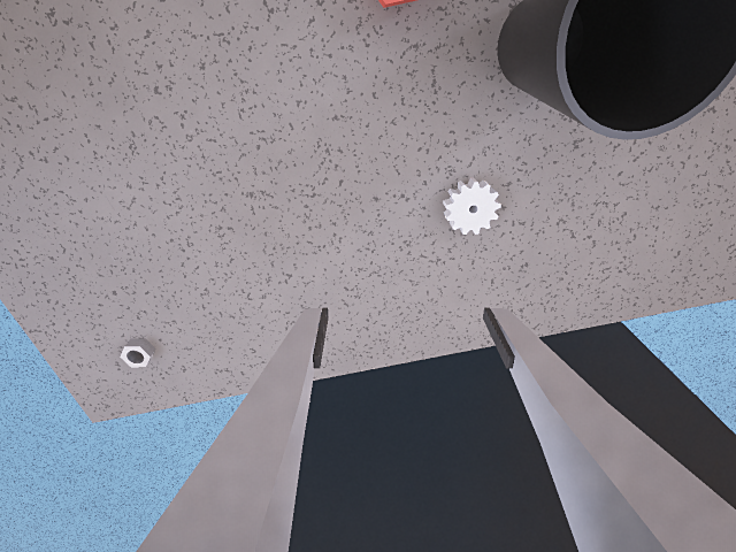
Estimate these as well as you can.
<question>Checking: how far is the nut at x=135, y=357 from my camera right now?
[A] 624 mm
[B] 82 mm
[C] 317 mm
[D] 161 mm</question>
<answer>C</answer>
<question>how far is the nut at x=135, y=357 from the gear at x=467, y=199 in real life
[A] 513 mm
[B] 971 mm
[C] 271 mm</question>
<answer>C</answer>
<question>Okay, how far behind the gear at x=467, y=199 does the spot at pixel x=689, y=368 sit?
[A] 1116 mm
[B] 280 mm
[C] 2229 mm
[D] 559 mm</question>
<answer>A</answer>
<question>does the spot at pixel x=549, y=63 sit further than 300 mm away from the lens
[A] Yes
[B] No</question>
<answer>B</answer>
